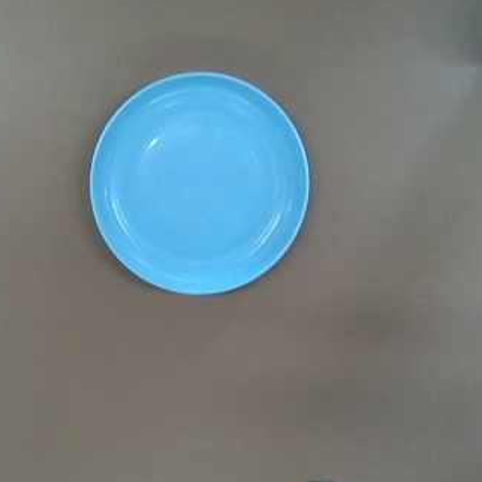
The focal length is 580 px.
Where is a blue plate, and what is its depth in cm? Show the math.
Position in the image: (199, 183)
Endpoints: (199, 72), (199, 295)
Apparent size = 295 - 72 = 223 px
Actual size ≈ 20.3 cm
Distance = focal length × actual size / apparent size = 580 × 20.3 / 223 = 52.8 cm
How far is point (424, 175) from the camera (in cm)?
54.6
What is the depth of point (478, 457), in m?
0.605
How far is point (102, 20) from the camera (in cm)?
51.8
